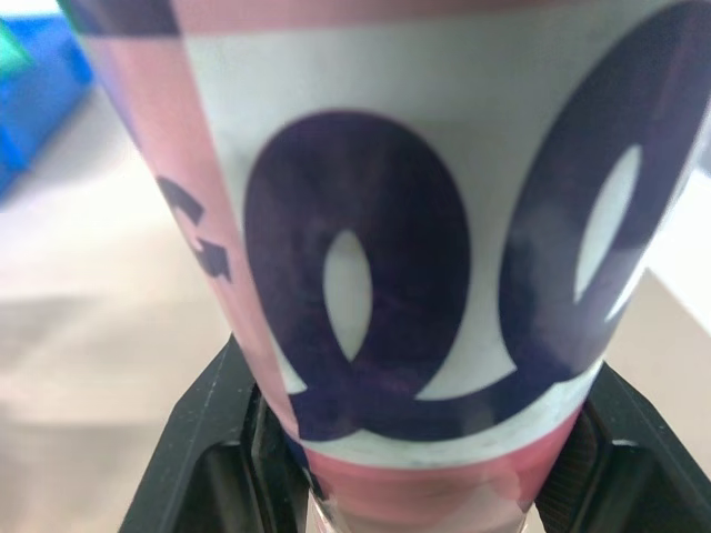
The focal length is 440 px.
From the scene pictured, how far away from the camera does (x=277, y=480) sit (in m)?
0.061

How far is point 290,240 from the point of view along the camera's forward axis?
3.6 centimetres

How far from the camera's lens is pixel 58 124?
35.5 cm

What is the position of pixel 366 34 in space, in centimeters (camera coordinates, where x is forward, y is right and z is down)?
(2.6, 0.1, -1.4)

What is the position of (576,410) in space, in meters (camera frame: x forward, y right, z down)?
(0.056, 0.028, 0.019)

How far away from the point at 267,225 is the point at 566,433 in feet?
0.164

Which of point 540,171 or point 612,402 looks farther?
point 612,402

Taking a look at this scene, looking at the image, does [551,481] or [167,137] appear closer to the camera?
[167,137]

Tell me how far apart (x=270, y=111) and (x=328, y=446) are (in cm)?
4.1

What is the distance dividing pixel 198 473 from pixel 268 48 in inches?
1.90

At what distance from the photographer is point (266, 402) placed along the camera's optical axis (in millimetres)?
62

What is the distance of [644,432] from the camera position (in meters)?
0.056

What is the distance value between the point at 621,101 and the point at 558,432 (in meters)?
0.043

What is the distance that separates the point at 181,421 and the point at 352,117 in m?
0.048

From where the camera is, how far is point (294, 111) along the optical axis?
3.0 cm

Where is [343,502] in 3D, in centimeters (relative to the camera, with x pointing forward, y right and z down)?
(6.3, -0.2, 3.4)

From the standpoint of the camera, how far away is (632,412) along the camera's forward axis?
0.194ft

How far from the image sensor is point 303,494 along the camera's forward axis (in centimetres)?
6.9

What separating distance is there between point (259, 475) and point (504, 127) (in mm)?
52

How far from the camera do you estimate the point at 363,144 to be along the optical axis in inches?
1.19
